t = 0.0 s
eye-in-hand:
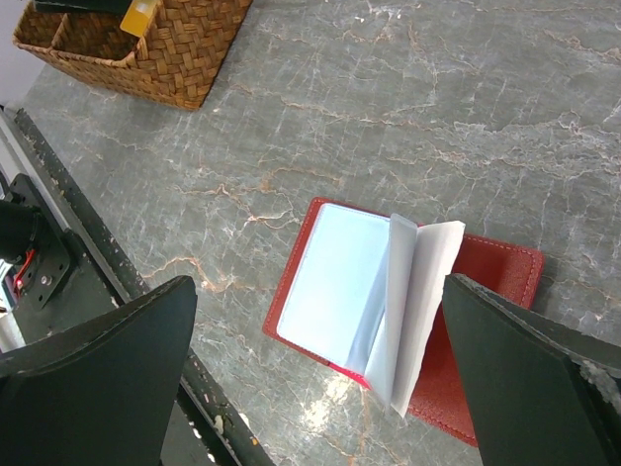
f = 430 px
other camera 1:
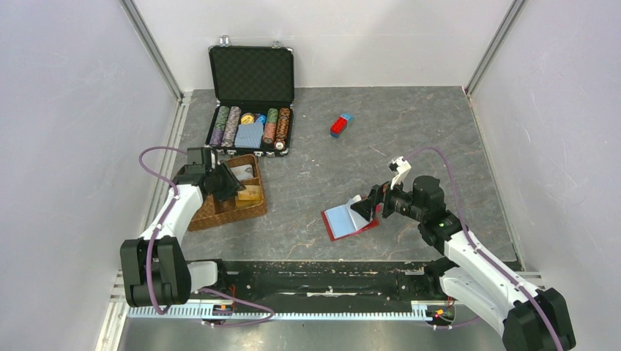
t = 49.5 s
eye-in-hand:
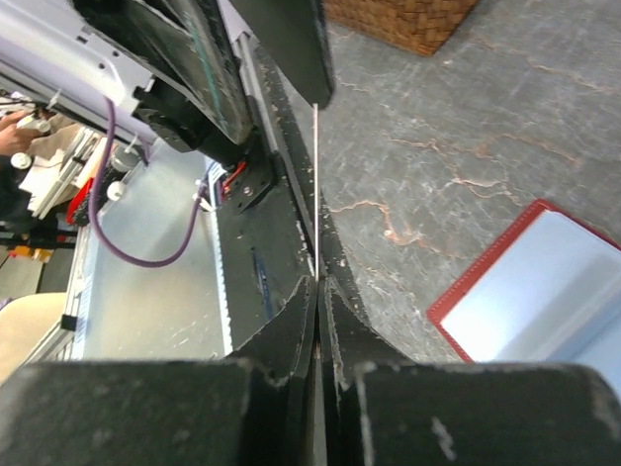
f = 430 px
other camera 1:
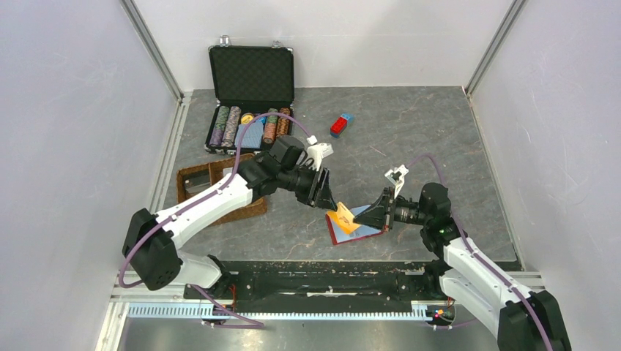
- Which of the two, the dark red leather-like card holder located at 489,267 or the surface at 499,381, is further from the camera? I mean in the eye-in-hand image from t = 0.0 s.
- the dark red leather-like card holder located at 489,267
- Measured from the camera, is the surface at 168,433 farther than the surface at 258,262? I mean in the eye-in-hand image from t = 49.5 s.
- no
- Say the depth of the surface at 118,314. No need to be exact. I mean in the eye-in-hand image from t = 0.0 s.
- approx. 4 in
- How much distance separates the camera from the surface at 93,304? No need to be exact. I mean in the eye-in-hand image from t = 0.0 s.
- approx. 16 in
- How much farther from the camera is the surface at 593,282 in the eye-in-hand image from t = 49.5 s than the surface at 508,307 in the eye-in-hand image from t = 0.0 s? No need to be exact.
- 4 in
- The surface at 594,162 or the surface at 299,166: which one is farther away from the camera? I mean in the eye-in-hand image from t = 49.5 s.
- the surface at 299,166
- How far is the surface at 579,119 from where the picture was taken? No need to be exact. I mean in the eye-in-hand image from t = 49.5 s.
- approx. 10 in
